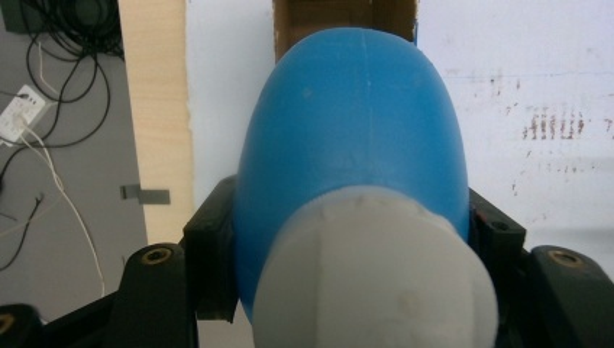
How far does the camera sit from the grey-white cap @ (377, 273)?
4.9 centimetres
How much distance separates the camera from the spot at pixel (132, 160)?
102.2 centimetres
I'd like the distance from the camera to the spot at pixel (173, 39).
38.2 centimetres
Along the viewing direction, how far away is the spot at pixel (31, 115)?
100.1 centimetres
